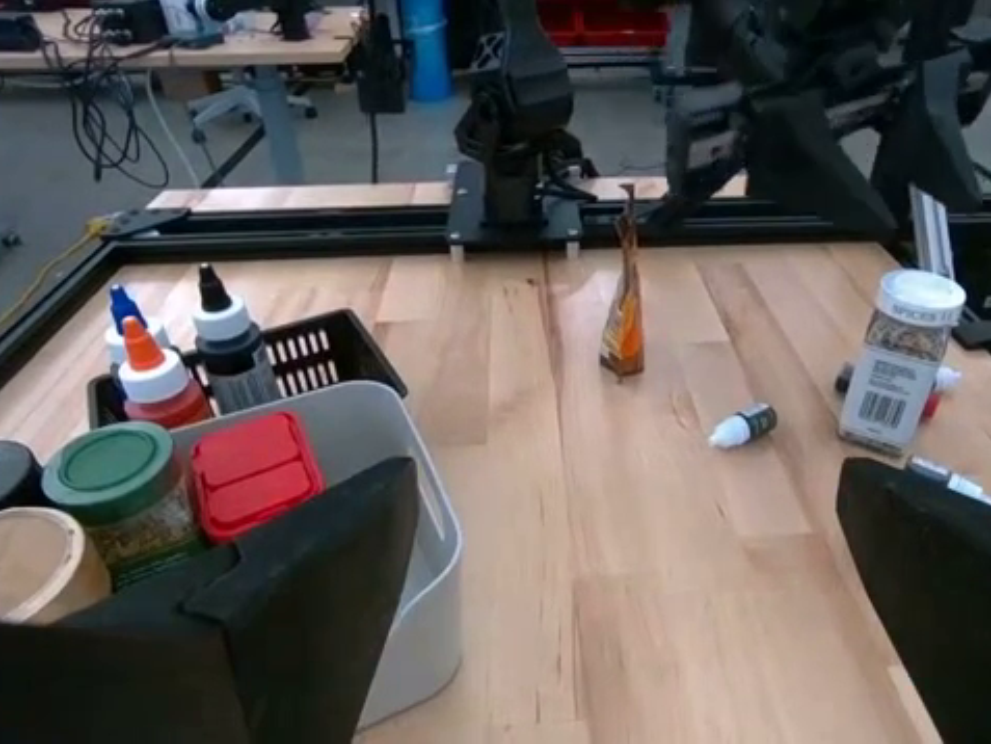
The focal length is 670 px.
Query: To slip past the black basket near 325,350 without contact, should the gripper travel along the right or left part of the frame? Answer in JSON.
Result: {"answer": "right"}
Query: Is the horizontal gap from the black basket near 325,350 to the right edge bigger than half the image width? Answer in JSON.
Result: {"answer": "yes"}
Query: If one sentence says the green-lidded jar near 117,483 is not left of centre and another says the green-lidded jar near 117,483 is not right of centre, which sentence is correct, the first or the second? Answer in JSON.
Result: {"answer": "the second"}
